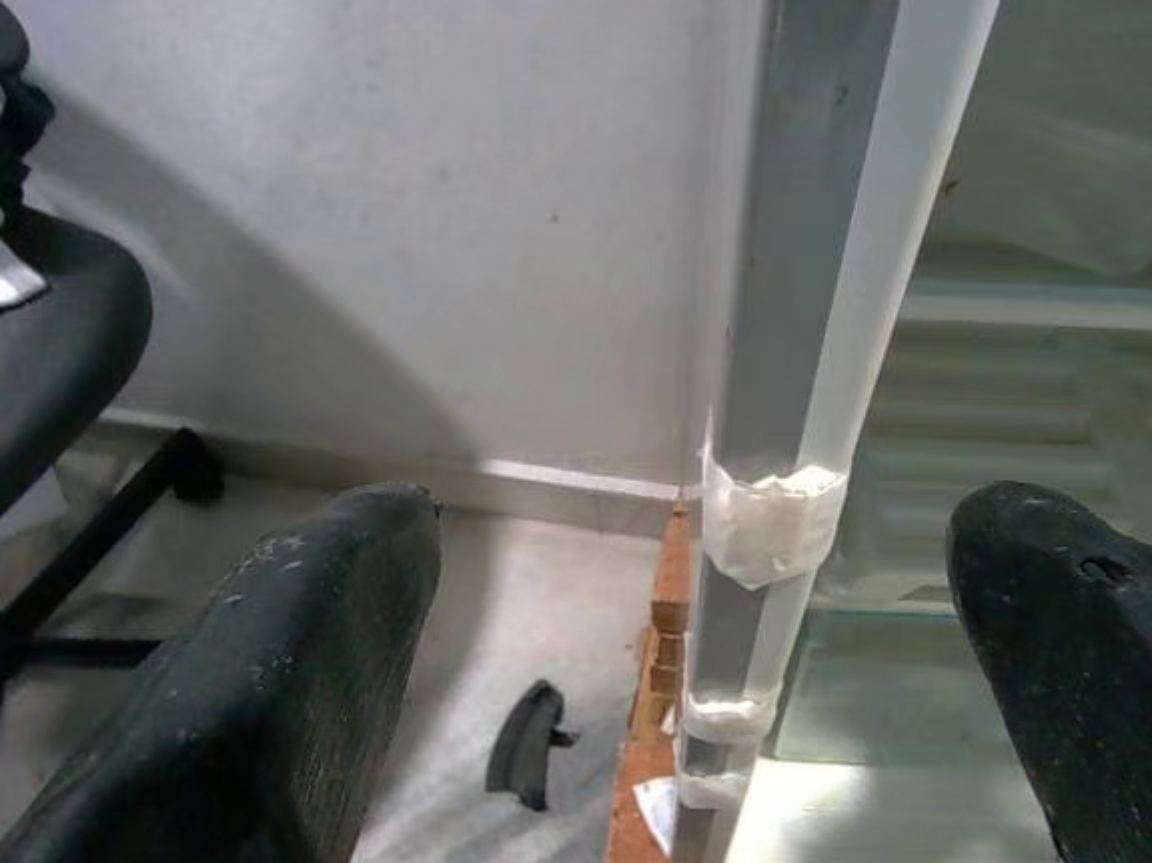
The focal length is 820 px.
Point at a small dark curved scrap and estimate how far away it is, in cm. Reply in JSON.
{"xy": [525, 739], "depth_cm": 80.7}
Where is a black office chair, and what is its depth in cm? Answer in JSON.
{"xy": [73, 381], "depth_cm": 51.9}
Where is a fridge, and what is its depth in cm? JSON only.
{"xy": [842, 261], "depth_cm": 13.7}
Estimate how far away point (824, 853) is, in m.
0.525
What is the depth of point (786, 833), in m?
0.531
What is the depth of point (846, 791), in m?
0.545
